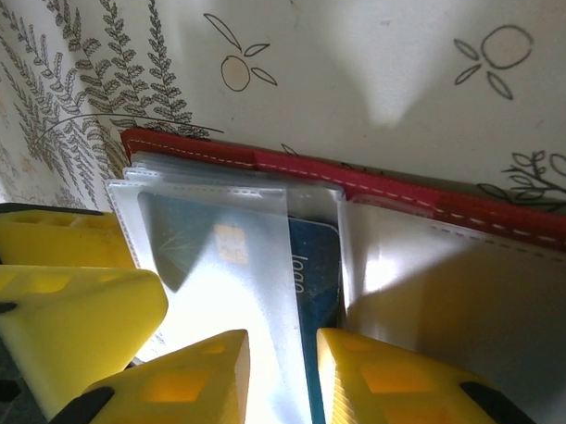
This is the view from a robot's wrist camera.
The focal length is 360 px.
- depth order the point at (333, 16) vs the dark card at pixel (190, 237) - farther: the dark card at pixel (190, 237)
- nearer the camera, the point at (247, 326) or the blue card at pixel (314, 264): the blue card at pixel (314, 264)
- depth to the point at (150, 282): 10.5 centimetres
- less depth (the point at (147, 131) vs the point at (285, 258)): the point at (285, 258)
